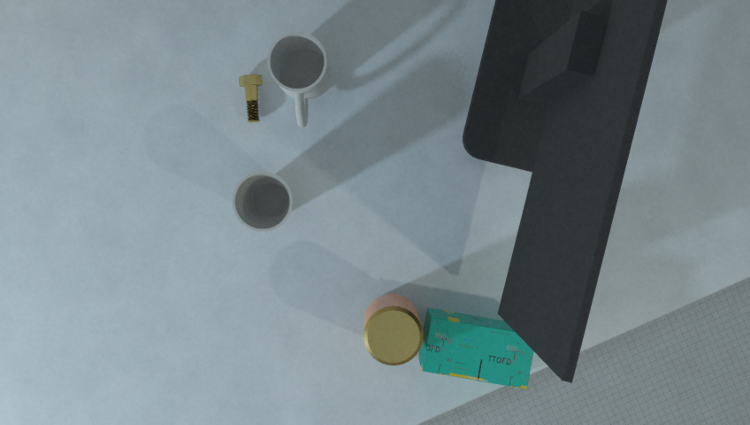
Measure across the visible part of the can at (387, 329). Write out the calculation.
True size ~ 6.3 cm
Edge pixels: (364, 329), (422, 329)
Apparent size = 422 - 364 = 58 px
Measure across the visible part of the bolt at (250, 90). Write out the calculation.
True size ~ 5.6 cm
Edge pixels: (250, 74), (250, 121)
Apparent size = 121 - 74 = 47 px
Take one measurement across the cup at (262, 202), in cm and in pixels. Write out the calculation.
True size ~ 6.8 cm
Edge pixels: (262, 172), (262, 231)
Apparent size = 231 - 172 = 59 px
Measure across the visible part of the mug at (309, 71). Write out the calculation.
True size ~ 6.6 cm
Edge pixels: (281, 87), (328, 61)
Apparent size = sqrt((328 - 281)**2 + (87 - 61)**2) = 54 px
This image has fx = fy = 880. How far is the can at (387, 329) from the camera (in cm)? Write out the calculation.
Distance from the camera = focal length * true size / apparent size = 880 * 6.3 / 58 = 95.6 cm
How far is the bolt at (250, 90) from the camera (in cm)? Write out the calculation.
Distance from the camera = focal length * true size / apparent size = 880 * 5.6 / 47 = 104.9 cm
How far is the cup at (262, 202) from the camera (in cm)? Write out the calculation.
Distance from the camera = focal length * true size / apparent size = 880 * 6.8 / 59 = 101.4 cm
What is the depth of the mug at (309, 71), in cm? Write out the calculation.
Distance from the camera = focal length * true size / apparent size = 880 * 6.6 / 54 = 107.6 cm
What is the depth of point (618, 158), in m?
0.66
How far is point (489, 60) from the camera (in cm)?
107.1
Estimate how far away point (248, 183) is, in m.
1.01
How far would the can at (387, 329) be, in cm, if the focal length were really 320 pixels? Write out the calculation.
Distance from the camera = focal length * true size / apparent size = 320 * 6.3 / 58 = 34.8 cm
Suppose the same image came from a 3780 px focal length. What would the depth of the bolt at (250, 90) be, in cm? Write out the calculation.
Distance from the camera = focal length * true size / apparent size = 3780 * 5.6 / 47 = 450.4 cm
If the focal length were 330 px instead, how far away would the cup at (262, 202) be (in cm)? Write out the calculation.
Distance from the camera = focal length * true size / apparent size = 330 * 6.8 / 59 = 38.0 cm
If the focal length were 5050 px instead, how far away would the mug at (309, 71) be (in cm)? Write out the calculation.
Distance from the camera = focal length * true size / apparent size = 5050 * 6.6 / 54 = 617.2 cm
